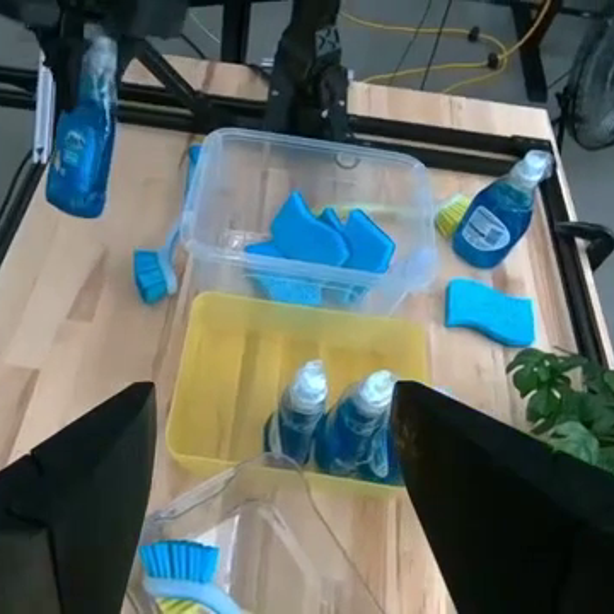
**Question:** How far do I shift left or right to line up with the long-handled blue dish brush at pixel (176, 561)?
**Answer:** 6 centimetres to the left

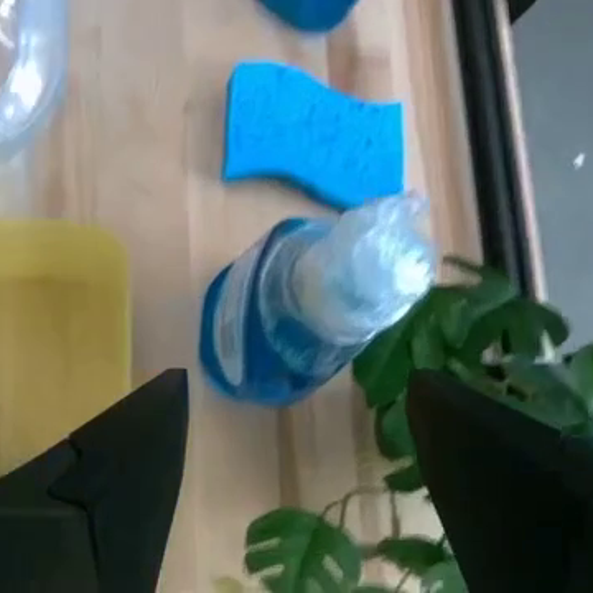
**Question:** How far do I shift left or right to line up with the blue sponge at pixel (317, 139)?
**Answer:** 2 centimetres to the right

